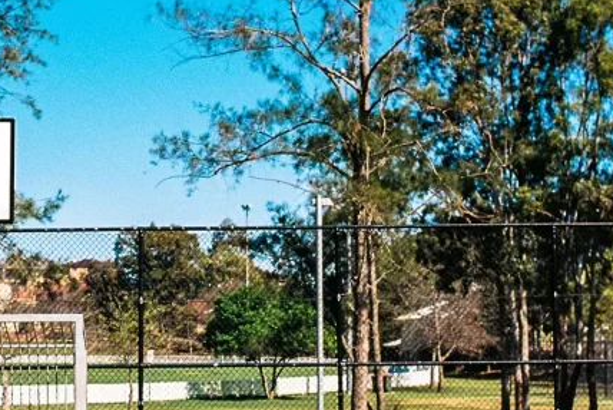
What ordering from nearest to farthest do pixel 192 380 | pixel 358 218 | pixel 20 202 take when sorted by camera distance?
pixel 192 380
pixel 358 218
pixel 20 202

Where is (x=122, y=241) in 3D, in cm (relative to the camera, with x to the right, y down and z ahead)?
(-223, 44, 1445)

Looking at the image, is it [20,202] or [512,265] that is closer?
[20,202]

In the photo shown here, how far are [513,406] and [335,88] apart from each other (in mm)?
16482

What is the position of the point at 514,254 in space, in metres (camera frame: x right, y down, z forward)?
(5.80, 1.40, 34.46)

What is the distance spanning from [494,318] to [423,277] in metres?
6.44

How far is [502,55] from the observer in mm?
37798

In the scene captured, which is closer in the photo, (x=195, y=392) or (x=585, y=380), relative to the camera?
(x=195, y=392)

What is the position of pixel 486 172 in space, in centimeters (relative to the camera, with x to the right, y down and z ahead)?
(475, -84, 3271)

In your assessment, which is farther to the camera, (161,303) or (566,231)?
(566,231)

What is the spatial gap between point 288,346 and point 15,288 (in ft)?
14.9

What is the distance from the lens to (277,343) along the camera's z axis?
59.4 feet

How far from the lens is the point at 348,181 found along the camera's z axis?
63.8ft

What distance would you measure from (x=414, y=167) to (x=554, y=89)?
17.0m

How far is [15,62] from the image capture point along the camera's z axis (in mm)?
22348

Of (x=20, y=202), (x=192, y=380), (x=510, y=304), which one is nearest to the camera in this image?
(x=192, y=380)

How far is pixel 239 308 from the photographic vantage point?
15983 mm

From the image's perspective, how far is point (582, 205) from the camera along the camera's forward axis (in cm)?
3720

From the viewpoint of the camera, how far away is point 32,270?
15.5 meters

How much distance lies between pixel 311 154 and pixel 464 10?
16483 millimetres

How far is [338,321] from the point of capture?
18650mm

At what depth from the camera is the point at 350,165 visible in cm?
2011

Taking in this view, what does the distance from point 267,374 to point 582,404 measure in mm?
21823
